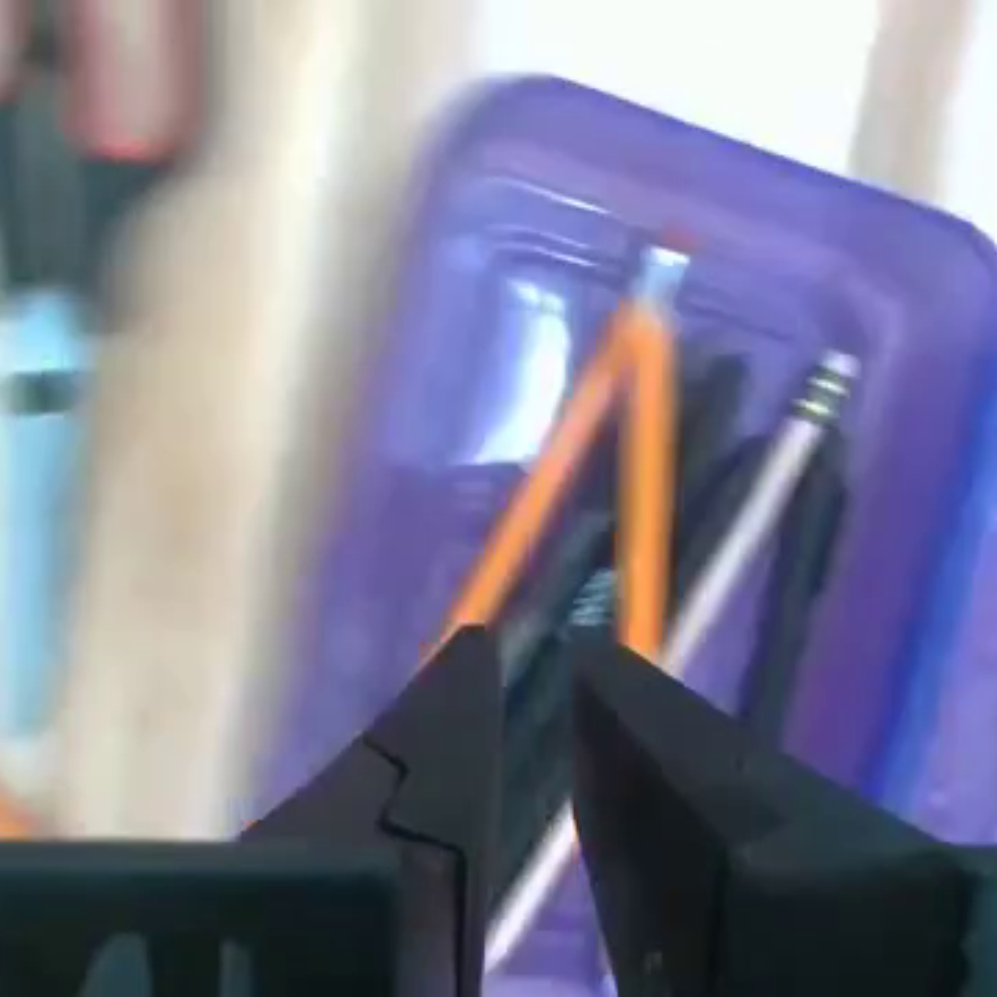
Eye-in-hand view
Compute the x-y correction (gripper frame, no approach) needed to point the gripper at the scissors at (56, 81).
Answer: left 0.094 metres, then up 0.074 metres
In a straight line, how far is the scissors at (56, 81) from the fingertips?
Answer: 0.166 metres
